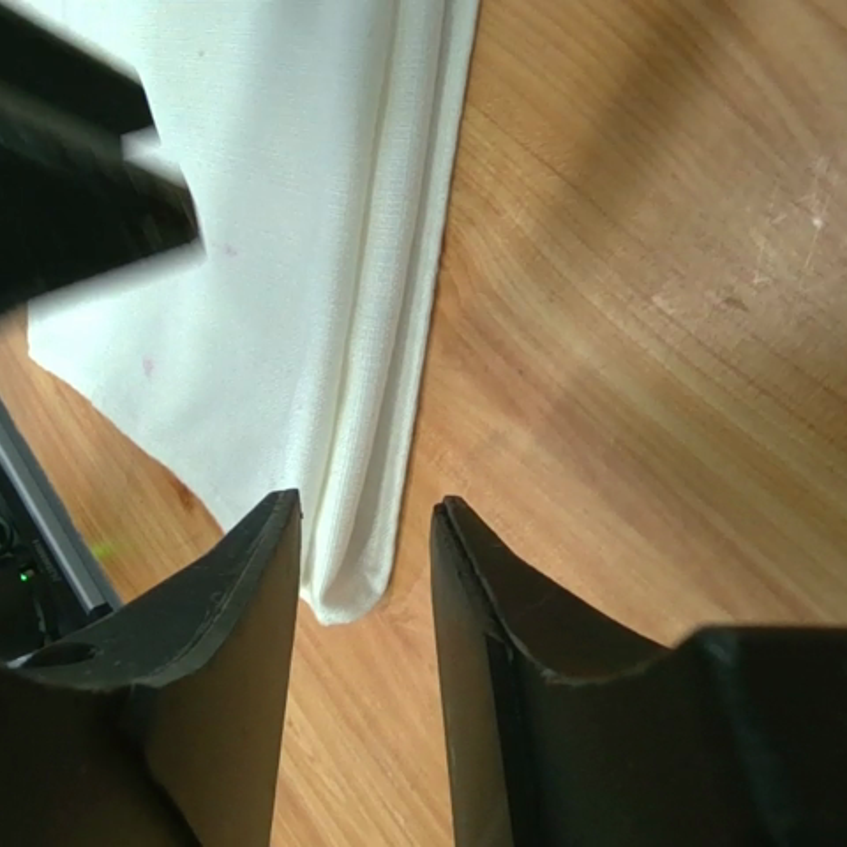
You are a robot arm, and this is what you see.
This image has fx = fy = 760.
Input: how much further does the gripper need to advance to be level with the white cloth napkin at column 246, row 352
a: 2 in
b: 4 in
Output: b: 4 in
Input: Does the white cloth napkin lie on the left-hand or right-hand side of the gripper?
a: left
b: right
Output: a: left
